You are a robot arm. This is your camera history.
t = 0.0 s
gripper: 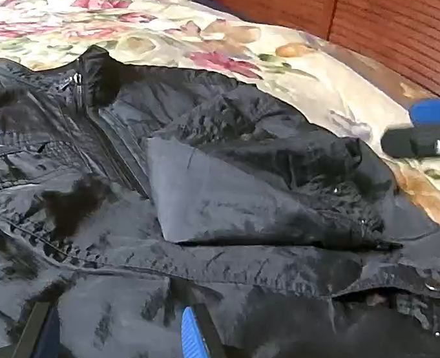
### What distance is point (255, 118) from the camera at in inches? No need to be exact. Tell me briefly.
Somewhere near 17 in.

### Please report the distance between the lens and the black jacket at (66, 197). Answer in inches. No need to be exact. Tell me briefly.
Estimated at 10 in.

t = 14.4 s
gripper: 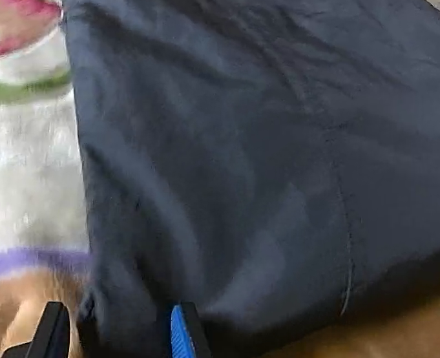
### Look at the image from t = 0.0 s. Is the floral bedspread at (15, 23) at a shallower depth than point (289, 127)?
no

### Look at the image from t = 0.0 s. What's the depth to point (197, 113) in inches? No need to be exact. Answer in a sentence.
It's about 16 in away.

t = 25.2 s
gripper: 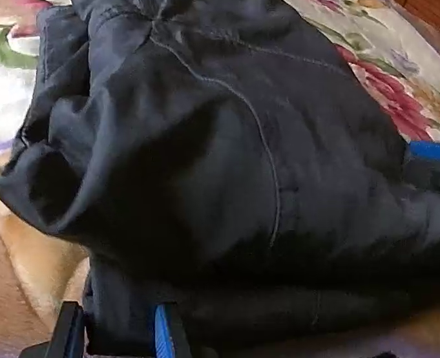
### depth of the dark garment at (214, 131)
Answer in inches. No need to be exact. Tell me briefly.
Looks like 6 in.

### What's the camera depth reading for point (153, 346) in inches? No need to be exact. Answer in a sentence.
I'd estimate 5 in.

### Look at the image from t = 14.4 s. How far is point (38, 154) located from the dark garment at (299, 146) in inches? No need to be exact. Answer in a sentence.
I'd say 5 in.

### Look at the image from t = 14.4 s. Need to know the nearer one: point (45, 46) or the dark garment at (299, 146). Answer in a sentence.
The nearer one is the dark garment at (299, 146).

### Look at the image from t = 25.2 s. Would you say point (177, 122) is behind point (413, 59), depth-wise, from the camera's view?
no

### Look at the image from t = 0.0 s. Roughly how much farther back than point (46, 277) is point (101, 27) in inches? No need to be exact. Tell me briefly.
Looks like 25 in.

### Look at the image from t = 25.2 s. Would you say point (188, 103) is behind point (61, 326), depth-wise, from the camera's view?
yes

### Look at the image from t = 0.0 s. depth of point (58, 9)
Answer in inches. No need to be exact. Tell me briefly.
Approximately 39 in.

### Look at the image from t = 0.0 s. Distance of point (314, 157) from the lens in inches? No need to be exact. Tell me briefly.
14 in from the camera.

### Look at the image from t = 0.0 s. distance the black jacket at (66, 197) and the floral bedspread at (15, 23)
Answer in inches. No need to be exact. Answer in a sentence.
The distance is about 30 in.

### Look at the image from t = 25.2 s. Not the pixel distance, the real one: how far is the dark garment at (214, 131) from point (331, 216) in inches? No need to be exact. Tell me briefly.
About 2 in apart.

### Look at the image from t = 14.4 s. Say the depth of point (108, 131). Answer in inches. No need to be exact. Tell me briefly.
6 in from the camera.

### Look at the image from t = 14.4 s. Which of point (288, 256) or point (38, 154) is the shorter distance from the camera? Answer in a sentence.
Point (288, 256) is closer to the camera.

